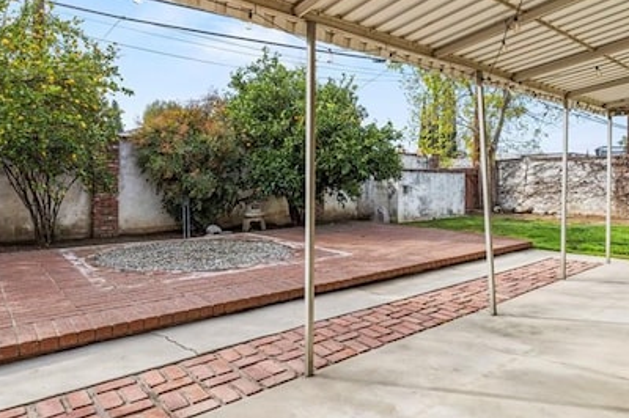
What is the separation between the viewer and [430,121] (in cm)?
1615

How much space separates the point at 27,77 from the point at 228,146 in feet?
10.9

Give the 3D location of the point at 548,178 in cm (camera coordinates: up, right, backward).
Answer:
(101, 766, -1430)

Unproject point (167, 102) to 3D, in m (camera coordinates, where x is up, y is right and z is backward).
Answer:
(2.11, -2.86, -9.19)

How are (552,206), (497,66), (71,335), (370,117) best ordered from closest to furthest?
1. (71,335)
2. (497,66)
3. (370,117)
4. (552,206)

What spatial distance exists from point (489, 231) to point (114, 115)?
6665mm

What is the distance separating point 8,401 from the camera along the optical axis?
266 cm

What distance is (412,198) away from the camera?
473 inches

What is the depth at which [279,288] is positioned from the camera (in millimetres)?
4621

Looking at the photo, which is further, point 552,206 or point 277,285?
point 552,206

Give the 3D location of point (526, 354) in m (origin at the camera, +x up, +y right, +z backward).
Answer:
(-1.01, 1.48, -3.11)

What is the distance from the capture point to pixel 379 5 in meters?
2.90

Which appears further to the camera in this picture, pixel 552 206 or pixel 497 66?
pixel 552 206

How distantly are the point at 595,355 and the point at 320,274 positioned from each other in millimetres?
2930

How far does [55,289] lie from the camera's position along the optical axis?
466 centimetres

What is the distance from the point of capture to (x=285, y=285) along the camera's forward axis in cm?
476

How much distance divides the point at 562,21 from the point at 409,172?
8.49 meters

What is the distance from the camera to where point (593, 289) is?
4.84 m

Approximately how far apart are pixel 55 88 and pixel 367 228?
6.20 meters

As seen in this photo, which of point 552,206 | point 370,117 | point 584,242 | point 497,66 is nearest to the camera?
point 497,66

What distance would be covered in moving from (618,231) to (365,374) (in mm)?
9562

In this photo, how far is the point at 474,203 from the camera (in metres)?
15.1
